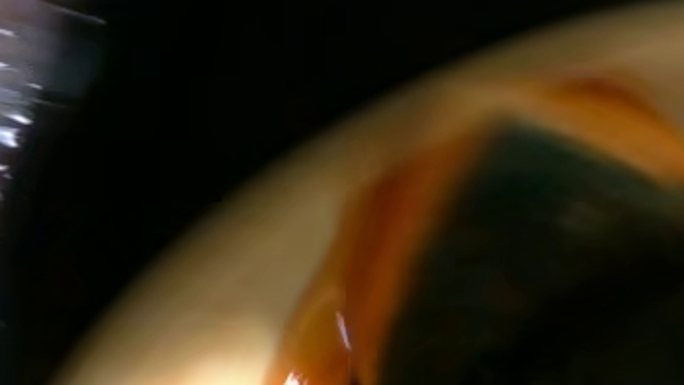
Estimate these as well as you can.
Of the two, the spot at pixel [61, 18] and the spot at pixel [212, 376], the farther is the spot at pixel [212, 376].
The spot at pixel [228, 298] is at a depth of 0.095 metres.
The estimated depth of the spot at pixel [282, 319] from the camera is 0.097 metres.
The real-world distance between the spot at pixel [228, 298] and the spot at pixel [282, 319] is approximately 0.009 metres.
